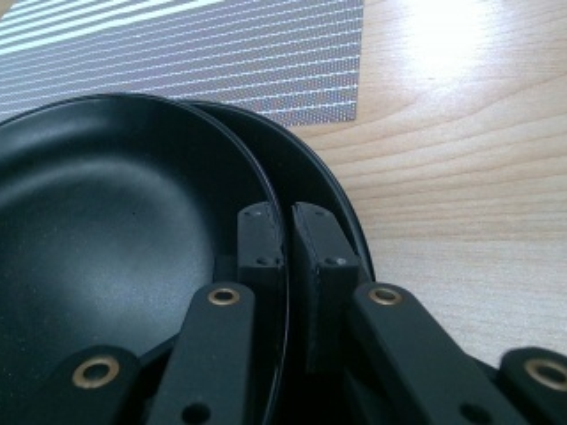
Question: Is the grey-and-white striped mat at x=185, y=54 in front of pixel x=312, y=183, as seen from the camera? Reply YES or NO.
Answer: NO

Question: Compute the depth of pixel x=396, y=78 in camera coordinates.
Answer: 20.7cm

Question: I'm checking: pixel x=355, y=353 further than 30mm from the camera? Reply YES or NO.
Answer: YES

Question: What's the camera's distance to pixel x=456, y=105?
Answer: 18.6cm

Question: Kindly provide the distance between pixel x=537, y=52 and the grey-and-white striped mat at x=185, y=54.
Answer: 21.7cm

